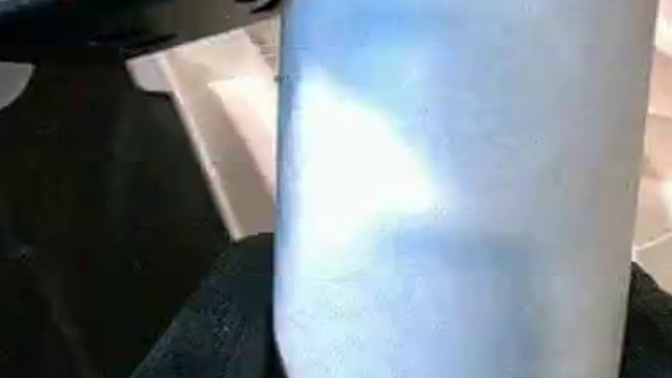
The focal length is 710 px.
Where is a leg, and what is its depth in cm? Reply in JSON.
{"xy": [463, 185], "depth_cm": 6.9}
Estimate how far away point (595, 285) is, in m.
0.073
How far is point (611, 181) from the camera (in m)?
0.073
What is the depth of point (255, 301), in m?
0.083
